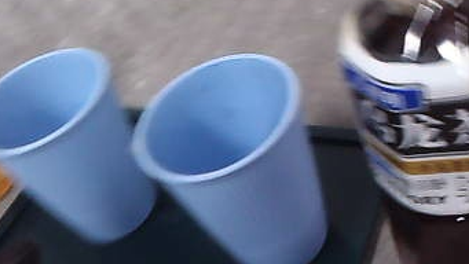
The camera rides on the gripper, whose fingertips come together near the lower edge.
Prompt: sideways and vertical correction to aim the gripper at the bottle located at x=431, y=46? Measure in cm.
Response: 5.0cm to the right and 2.1cm up to line up with the bottle located at x=431, y=46.

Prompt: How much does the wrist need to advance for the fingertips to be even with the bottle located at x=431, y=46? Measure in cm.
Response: Approximately 8.1cm.

